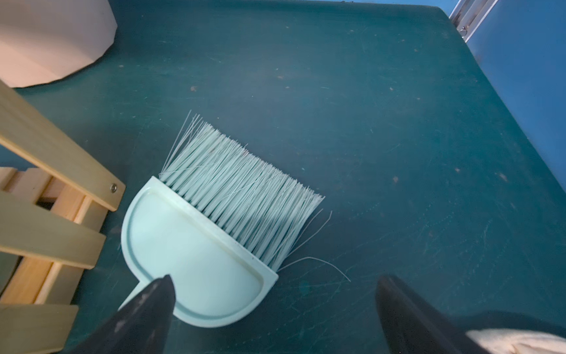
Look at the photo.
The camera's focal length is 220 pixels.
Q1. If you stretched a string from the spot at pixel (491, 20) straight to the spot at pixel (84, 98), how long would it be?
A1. About 53.8 cm

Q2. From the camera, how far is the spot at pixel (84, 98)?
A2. About 21.6 cm

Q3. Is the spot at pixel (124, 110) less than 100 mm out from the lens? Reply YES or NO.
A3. NO

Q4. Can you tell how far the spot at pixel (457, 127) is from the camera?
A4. About 23.5 cm

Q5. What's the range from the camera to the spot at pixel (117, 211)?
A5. About 16.4 cm

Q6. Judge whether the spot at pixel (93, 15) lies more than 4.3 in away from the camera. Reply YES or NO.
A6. YES

